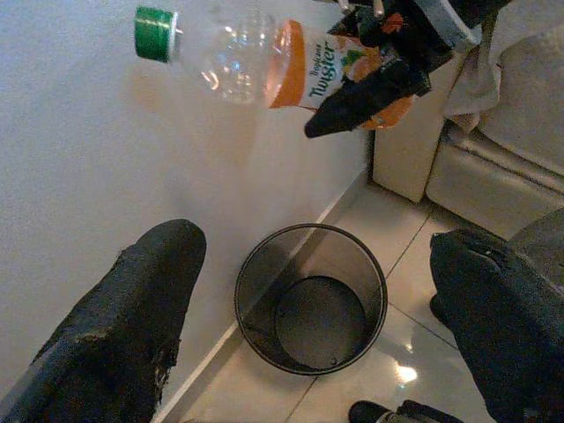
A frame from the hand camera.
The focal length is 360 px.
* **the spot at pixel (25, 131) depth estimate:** 0.26 m.
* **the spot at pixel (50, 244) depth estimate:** 0.33 m.
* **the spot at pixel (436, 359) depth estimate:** 0.78 m.
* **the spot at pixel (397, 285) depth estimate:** 0.86 m.
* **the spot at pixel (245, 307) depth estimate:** 0.69 m.
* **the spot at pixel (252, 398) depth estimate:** 0.77 m.
